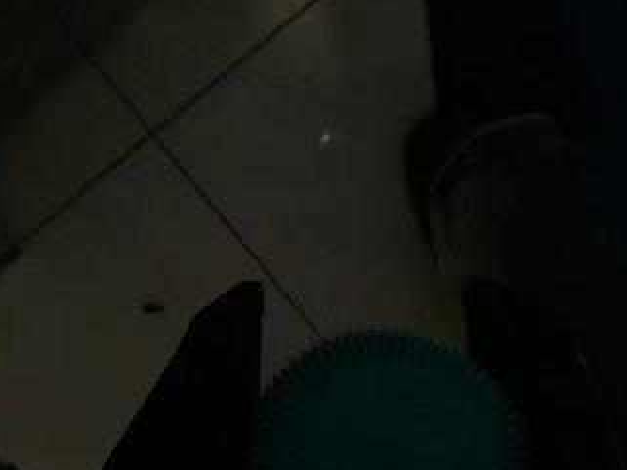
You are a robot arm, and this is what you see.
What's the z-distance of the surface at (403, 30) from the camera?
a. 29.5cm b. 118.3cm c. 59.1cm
c
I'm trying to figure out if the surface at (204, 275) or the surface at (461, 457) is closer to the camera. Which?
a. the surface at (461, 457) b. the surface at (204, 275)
a
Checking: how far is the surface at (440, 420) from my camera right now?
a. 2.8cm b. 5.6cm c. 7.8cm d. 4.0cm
c
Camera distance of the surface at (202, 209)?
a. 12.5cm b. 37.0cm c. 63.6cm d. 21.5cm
c
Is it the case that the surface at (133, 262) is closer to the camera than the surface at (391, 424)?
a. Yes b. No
b
